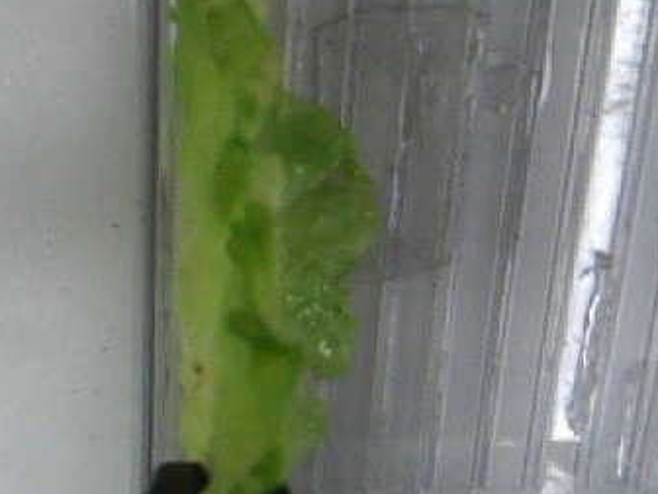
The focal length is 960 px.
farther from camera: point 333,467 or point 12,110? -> Point 333,467
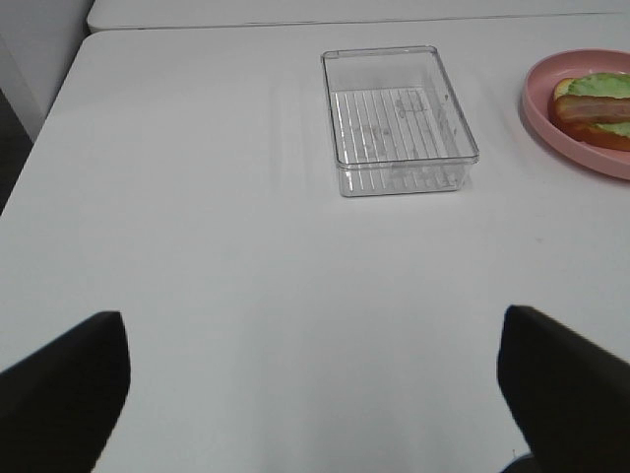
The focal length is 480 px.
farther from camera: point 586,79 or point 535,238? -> Point 586,79
